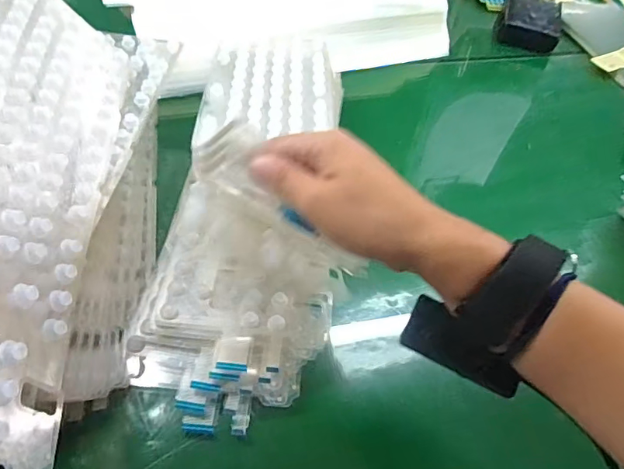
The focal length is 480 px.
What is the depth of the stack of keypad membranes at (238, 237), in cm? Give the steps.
Endpoints: (325, 47), (205, 435)
True size ≈ 35.3 cm
Size in pixels = sqrt((325 - 205)^2 + (435 - 47)^2) = 406 px
Depth = focal length * true size / size in pixels = 480 * 35.3 / 406 = 41.7 cm
